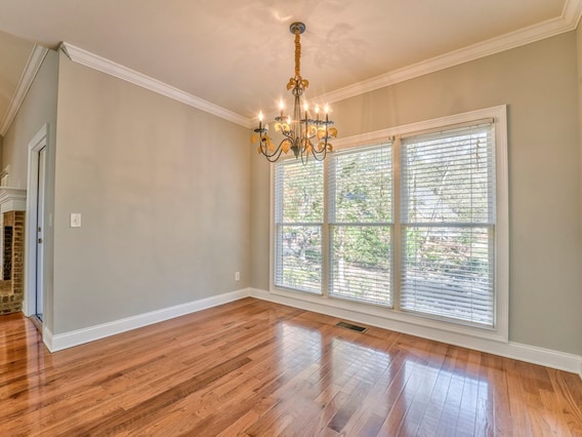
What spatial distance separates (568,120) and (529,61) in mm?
620

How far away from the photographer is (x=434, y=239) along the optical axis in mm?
2958

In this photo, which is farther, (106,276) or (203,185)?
(203,185)

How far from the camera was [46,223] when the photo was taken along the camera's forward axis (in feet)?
8.96

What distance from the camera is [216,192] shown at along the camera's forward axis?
13.4ft

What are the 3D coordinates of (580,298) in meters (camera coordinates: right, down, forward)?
(2.24, 0.62, 2.33)

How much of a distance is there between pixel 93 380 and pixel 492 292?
11.1 feet

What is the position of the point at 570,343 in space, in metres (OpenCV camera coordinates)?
(2.20, 0.98, 2.36)

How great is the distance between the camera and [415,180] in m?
3.08

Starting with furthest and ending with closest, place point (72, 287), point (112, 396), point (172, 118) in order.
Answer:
1. point (172, 118)
2. point (72, 287)
3. point (112, 396)

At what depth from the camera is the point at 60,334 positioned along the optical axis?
255 centimetres

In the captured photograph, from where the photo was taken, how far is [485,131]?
273 centimetres

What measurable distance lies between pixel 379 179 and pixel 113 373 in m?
3.13

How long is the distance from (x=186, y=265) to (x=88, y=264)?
44.3 inches

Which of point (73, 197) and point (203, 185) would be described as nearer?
point (73, 197)

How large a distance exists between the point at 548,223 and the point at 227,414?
9.34ft

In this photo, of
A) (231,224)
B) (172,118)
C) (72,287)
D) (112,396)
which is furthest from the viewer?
(231,224)

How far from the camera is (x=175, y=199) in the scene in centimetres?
355

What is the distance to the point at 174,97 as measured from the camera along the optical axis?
3.52 meters

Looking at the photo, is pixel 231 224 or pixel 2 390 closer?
pixel 2 390

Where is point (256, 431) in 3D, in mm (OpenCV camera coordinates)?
(-196, 1195, 1605)

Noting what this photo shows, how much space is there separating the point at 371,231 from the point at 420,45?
189cm

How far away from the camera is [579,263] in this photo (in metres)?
2.34
